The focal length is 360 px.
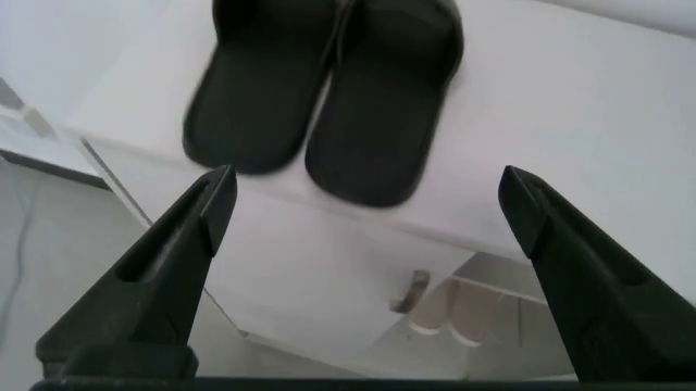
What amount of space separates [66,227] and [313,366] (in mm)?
783

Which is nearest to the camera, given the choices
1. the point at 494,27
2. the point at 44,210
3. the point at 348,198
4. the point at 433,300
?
the point at 348,198

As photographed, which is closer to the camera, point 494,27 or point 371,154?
point 371,154

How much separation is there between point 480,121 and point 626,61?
19.0 centimetres

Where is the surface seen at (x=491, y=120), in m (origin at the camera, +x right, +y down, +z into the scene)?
(0.104, -0.053, 0.257)

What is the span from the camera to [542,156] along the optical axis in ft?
0.799

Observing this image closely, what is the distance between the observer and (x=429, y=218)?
0.682 feet

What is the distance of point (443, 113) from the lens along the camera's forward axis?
25.3 centimetres

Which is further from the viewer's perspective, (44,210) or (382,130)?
(44,210)

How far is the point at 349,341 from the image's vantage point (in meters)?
0.565

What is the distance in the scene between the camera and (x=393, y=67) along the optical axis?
0.246 m

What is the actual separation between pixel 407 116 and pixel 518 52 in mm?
152

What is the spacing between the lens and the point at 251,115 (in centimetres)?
21.9

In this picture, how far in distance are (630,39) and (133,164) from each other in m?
0.454

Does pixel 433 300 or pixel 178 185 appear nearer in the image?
pixel 178 185

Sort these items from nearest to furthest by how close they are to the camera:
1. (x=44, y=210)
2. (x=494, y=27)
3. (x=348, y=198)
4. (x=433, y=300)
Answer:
1. (x=348, y=198)
2. (x=494, y=27)
3. (x=433, y=300)
4. (x=44, y=210)

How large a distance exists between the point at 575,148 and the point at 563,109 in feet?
0.131

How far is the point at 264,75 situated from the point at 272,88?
12mm

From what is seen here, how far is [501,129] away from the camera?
0.830ft

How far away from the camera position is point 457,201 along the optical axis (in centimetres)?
21.5

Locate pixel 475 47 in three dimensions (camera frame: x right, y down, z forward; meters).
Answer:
(0.110, -0.125, 0.304)

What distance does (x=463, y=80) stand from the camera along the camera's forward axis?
0.277 m

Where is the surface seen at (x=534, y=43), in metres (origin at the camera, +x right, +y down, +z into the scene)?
(0.169, -0.134, 0.320)
